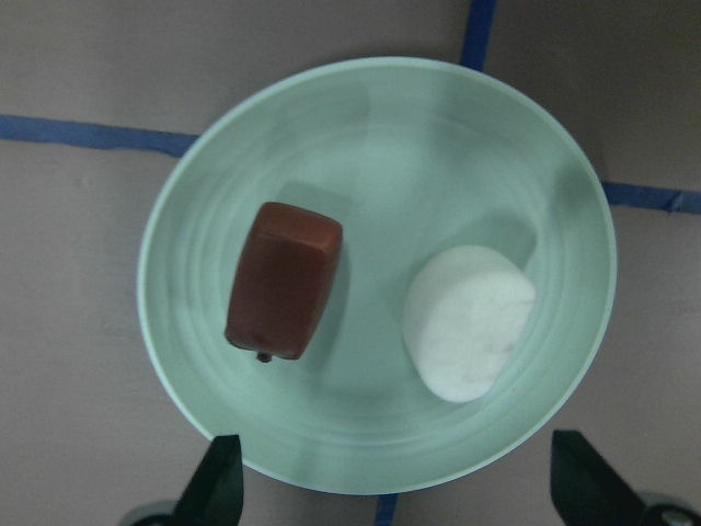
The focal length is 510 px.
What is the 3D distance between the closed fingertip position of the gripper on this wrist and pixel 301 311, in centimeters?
5.8

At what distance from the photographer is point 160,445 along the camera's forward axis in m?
0.263

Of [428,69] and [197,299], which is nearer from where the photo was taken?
[428,69]

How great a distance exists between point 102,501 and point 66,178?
177mm

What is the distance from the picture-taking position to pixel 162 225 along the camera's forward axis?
197 mm

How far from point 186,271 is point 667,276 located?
0.224 metres

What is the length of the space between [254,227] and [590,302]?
14.7cm

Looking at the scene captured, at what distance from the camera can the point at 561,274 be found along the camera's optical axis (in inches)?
8.85

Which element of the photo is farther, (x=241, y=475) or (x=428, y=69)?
(x=428, y=69)

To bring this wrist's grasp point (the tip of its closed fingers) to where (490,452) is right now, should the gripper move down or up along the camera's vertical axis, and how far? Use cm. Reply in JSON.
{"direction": "down", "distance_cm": 3.2}

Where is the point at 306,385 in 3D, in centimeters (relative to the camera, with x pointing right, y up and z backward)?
(-2.3, -5.9, -24.8)

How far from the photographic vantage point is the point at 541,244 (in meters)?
0.224

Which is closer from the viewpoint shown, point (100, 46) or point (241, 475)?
point (241, 475)

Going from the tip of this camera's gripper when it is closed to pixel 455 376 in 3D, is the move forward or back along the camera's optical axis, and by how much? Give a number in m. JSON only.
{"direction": "forward", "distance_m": 0.046}

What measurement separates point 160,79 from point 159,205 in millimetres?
52

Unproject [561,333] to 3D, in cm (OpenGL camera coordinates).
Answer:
(9.5, -3.1, -23.1)

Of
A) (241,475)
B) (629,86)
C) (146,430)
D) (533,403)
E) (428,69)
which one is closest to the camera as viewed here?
(241,475)

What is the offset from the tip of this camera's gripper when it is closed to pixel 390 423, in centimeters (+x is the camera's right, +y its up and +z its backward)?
(0.6, -2.2, -9.5)

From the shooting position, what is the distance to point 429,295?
8.27 inches

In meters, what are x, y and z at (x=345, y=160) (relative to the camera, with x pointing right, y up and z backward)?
(-0.003, 0.043, -0.211)

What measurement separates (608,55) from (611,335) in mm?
133

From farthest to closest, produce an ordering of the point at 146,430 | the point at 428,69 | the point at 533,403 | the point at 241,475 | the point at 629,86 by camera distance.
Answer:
the point at 146,430
the point at 533,403
the point at 629,86
the point at 428,69
the point at 241,475

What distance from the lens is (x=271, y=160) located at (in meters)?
0.207

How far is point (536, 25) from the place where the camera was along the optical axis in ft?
0.662

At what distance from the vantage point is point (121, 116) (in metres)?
0.205

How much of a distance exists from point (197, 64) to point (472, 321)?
148 millimetres

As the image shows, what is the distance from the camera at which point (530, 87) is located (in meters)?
0.210
